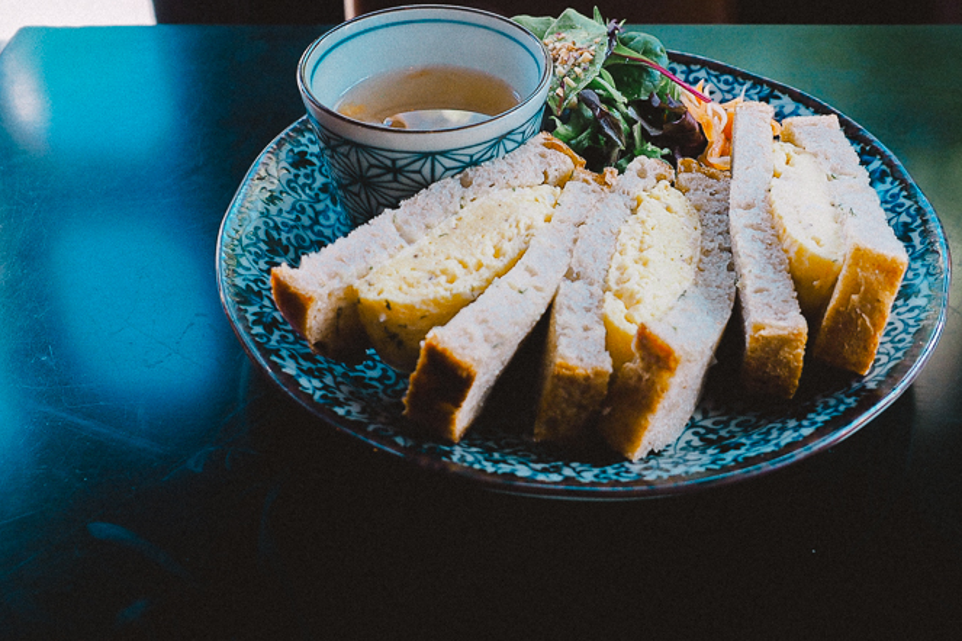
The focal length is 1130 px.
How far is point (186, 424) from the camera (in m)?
0.345
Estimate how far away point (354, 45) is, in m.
0.422
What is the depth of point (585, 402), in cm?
31.5
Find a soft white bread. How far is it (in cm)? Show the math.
Location: (391, 231)
Opposite edges: (286, 318), (555, 137)
Size in the image = √((555 - 286)² + (318 - 137)²) = 324 px
Actual size ≈ 10.3 cm
Depth = focal length · actual size / size in the image = 1130 · 10.3 / 324 = 35.9 cm
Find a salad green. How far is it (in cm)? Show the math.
Location: (615, 92)
Opposite edges: (515, 18), (698, 157)
Size in the image = √((698 - 515)² + (157 - 18)²) = 230 px
Actual size ≈ 9.3 cm
Depth = focal length · actual size / size in the image = 1130 · 9.3 / 230 = 45.7 cm
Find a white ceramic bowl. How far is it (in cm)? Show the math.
Location: (417, 45)
Opposite edges: (319, 135), (544, 47)
Size in the image = √((544 - 319)² + (135 - 47)²) = 242 px
Actual size ≈ 8.7 cm
Depth = focal length · actual size / size in the image = 1130 · 8.7 / 242 = 40.6 cm
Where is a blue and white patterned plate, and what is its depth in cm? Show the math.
Location: (501, 435)
Opposite edges: (228, 315), (929, 351)
Size in the image = √((929 - 228)² + (351 - 315)²) = 702 px
Actual size ≈ 20.4 cm
Depth = focal length · actual size / size in the image = 1130 · 20.4 / 702 = 32.8 cm
